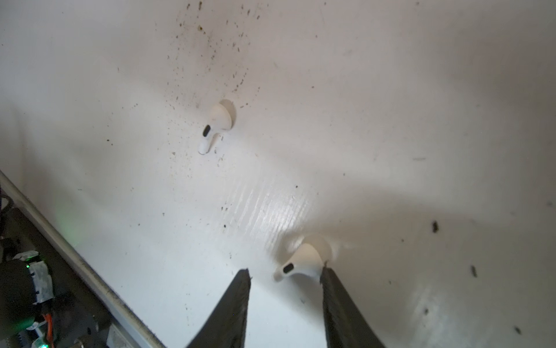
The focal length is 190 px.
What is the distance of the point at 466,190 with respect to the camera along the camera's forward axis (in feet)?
0.264

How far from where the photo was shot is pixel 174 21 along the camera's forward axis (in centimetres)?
13.6

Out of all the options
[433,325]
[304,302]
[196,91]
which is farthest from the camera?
[196,91]

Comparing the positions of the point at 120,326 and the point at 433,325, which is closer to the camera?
the point at 433,325

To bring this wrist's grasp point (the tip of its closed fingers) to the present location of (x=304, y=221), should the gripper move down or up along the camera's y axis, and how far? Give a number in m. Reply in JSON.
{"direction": "up", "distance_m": 0.023}

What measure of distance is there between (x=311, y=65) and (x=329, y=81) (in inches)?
0.52

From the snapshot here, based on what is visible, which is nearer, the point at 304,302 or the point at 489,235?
the point at 489,235

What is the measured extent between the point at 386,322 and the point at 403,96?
0.101 m

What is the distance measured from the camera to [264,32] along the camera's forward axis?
0.111 metres

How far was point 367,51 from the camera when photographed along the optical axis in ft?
0.300

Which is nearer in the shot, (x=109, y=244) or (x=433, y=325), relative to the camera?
(x=433, y=325)

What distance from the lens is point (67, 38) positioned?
186 mm

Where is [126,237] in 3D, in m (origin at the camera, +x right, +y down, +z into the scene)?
(-0.133, 0.054, 0.163)

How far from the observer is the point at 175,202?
0.140 meters

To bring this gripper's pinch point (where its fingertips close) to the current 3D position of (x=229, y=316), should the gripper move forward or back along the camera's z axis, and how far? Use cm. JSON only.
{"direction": "back", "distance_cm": 3.0}

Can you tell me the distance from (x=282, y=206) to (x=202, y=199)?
58 millimetres

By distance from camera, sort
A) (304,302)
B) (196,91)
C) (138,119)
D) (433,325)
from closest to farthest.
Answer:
(433,325)
(304,302)
(196,91)
(138,119)

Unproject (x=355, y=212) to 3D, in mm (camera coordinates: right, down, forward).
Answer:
(35, 20, 97)

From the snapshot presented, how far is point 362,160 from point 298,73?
5.4cm

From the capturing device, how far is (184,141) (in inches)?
5.32

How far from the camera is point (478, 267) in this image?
0.081m

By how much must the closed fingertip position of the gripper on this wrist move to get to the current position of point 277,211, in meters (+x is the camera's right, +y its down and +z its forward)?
(-0.003, -0.028, 0.018)

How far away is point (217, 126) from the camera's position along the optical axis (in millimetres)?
110

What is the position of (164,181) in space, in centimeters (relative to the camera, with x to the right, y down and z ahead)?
(-8.9, 0.9, 14.4)

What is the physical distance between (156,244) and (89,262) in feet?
0.328

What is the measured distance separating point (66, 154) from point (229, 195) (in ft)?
0.650

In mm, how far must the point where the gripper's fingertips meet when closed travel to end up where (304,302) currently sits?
28
